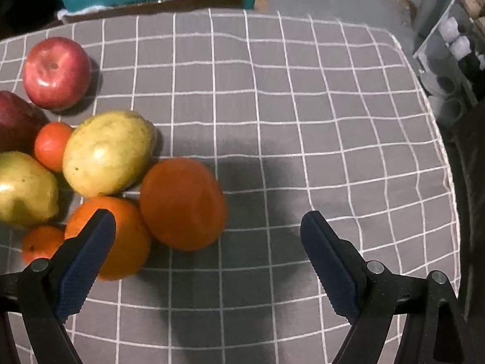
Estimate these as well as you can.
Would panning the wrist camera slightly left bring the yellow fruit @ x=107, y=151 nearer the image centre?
Yes.
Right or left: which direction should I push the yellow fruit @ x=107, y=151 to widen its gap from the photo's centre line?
Left.
